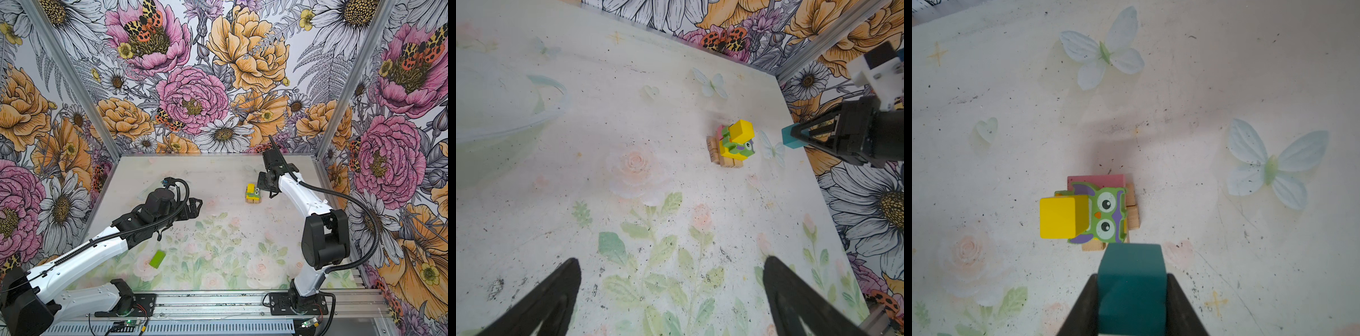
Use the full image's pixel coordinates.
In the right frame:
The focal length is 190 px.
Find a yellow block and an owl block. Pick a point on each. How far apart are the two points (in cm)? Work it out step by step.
Yellow block: pixel (1061, 216), depth ≈ 14.7 cm
Owl block: pixel (1106, 215), depth ≈ 17.3 cm
Difference in the image plane ≈ 3.2 cm
Depth difference = 17.3 − 14.7 = 2.6 cm
Distance = √(difference in the image plane² + depth difference²) = √(3.2² + 2.6²) = 4.1 cm
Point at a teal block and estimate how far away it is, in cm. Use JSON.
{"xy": [1130, 261], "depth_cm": 9.1}
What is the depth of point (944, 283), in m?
0.27
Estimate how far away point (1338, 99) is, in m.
0.21
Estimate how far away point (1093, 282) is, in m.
0.09
